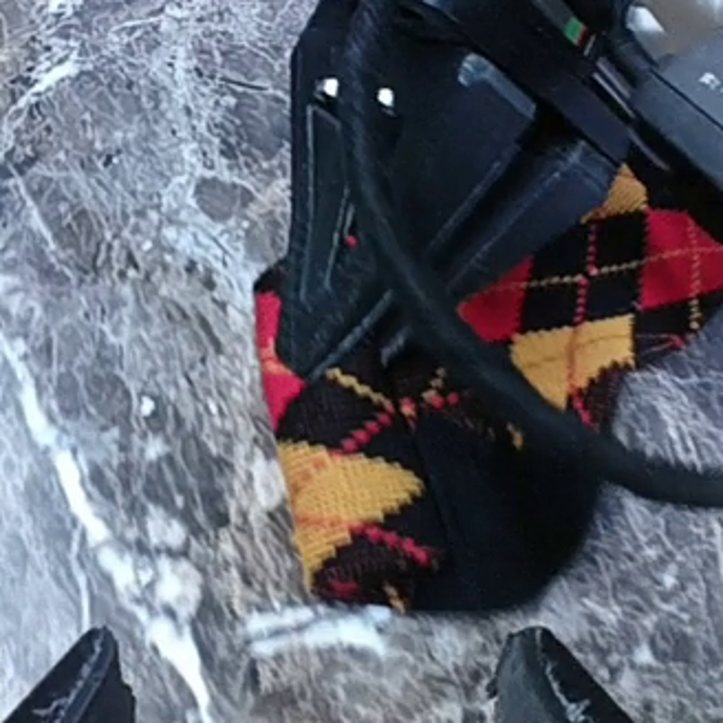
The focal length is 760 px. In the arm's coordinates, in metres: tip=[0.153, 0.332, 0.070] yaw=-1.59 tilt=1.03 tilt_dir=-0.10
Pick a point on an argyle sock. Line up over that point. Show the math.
Argyle sock: at (391, 497)
Going straight down, the gripper lands at: (282, 692)
Offset right in the image ≈ 0.020 m
Offset up in the image ≈ 0.039 m
Image right, in the arm's axes = (cos(yaw), sin(yaw)) = (cos(-1.59), sin(-1.59)) = (-0.019, -1.000)
Image up, in the arm's axes = (-sin(yaw), cos(yaw)) = (1.000, -0.019)
Move = offset right × image right + offset up × image up = 0.020 × (-0.019, -1.000) + 0.039 × (1.000, -0.019) = (0.039, -0.021) m
New position = tip + move = (0.153, 0.332) + (0.039, -0.021) = (0.192, 0.311) m
Length of the move = √(0.039² + (-0.021)²) = 0.044 m
Lined up to begin with (within 0.02 m)? 0.044 ≥ 0.02, so no
